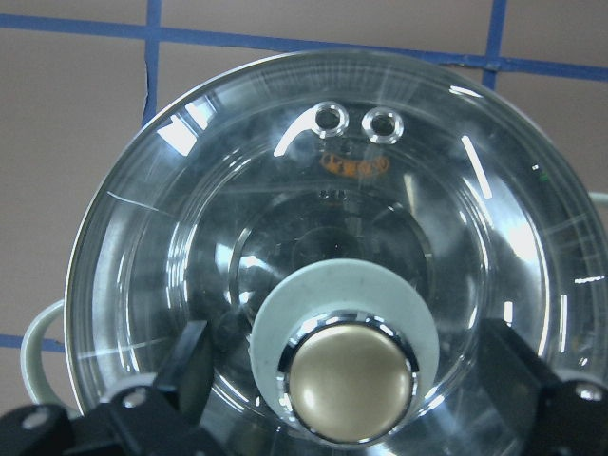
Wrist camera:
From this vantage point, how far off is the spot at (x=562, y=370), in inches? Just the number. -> 7.7
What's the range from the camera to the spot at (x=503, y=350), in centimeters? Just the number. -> 12.4
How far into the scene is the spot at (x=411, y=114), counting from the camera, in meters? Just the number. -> 0.190
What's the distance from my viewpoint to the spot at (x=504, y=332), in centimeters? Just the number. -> 13.4
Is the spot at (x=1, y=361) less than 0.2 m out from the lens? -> No.
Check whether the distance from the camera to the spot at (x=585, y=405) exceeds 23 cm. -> No.
